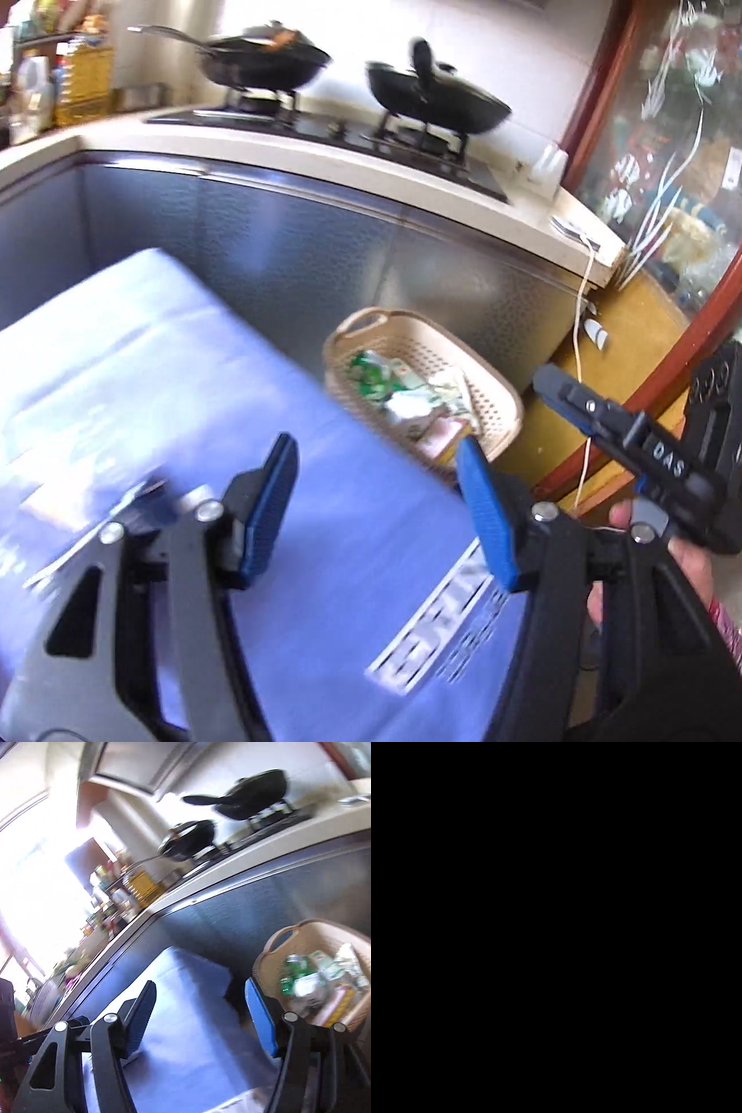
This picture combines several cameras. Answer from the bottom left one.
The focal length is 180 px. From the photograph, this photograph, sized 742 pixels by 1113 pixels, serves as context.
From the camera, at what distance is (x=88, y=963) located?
1.19 meters

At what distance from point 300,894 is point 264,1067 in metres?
0.42

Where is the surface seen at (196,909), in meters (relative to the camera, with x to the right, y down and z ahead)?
(0.047, -0.075, 0.759)

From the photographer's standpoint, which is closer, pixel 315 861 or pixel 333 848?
pixel 333 848

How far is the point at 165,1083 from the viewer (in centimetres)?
17.7

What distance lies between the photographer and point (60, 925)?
1290 millimetres

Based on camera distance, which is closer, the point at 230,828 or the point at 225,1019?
the point at 225,1019

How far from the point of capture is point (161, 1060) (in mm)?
213

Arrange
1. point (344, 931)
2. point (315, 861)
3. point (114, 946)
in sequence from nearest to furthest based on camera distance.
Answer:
point (344, 931) < point (315, 861) < point (114, 946)

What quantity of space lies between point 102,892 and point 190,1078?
4.596 feet

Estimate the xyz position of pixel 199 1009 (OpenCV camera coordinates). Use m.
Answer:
(0.019, 0.124, 0.249)

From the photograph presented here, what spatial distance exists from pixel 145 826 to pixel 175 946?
3.077ft

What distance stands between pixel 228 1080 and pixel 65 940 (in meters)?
1.59

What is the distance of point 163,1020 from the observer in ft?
0.92

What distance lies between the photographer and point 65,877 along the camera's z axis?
134.3cm

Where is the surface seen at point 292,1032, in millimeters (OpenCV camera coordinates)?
(46, 45, 57)

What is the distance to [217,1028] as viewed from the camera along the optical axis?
203 mm

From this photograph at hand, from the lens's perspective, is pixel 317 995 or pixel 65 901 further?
pixel 65 901

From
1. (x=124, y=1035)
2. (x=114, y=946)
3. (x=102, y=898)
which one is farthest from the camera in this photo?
(x=102, y=898)

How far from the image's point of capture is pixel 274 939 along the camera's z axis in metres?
0.42

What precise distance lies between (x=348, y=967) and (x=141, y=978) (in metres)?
0.53

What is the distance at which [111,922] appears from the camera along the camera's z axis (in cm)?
129.5

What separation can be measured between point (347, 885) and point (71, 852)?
1.98 m
